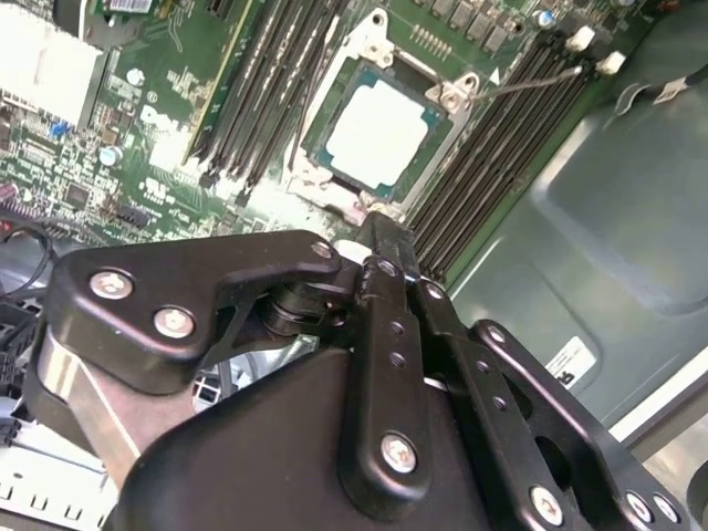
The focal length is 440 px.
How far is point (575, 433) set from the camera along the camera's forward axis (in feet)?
0.32

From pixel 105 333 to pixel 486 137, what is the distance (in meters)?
0.22

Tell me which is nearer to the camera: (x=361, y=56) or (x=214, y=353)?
(x=214, y=353)

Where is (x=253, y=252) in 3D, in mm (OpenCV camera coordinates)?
(-22, -2, 98)

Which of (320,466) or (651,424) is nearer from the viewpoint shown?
(320,466)

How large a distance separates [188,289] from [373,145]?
17.5 cm

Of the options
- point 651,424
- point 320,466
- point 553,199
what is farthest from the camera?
point 553,199

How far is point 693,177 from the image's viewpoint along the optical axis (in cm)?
16.4

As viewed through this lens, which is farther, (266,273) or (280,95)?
(280,95)

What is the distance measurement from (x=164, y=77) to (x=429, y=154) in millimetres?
145

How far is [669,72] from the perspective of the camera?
0.20 metres

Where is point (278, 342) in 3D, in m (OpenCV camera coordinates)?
(-0.018, 0.020, 0.109)

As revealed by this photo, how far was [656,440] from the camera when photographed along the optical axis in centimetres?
13.5

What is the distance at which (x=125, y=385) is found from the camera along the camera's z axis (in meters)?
0.07

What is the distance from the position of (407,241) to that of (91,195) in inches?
7.77

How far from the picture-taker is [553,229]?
22.1cm

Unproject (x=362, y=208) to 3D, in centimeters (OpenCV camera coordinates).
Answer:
(0.6, -3.1, 25.1)

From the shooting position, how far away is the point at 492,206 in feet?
0.84

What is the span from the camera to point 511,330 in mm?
214

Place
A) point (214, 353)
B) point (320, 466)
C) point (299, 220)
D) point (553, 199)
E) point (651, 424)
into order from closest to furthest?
point (320, 466) < point (214, 353) < point (651, 424) < point (553, 199) < point (299, 220)

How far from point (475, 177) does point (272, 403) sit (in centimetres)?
21.1

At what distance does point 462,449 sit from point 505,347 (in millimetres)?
44

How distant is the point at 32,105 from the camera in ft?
0.73
